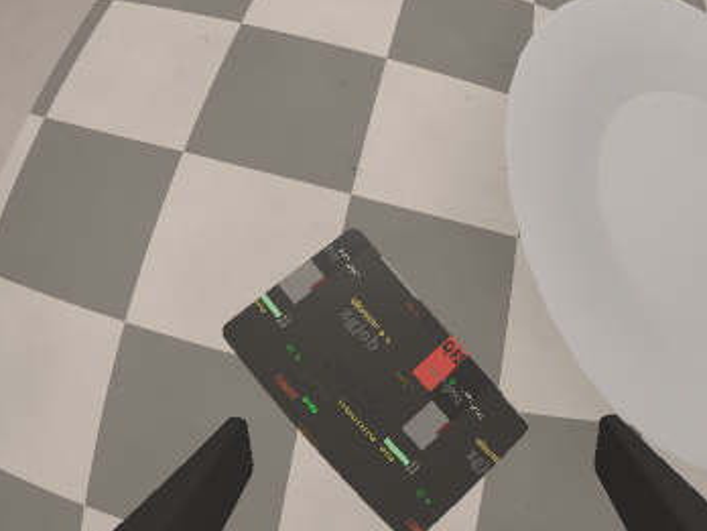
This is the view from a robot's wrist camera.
1. Is distance camera to the card @ (376, 383) smaller than 200 millimetres?
Yes.
2. How far off is the card @ (376, 383) from the plate @ (687, 228)? In mm, please. Just the number.
138
3. Determine whether the spot at pixel (419, 387) is positioned at a distance of less than 90 millimetres from the camera.
No.
4. What's nearer the camera in this picture, the plate @ (687, 228) or the spot at pixel (254, 328)?
spot at pixel (254, 328)
5. Compare the depth of the spot at pixel (173, 214) and the spot at pixel (468, 33); which is closer to the camera?
spot at pixel (173, 214)
6. Please give distance of the spot at pixel (173, 214) from the spot at pixel (419, 387). In mm, please. Just the number.
93
7. how far away is the spot at pixel (519, 249) from the camera in this shot
In mm, please. Just the number.
169
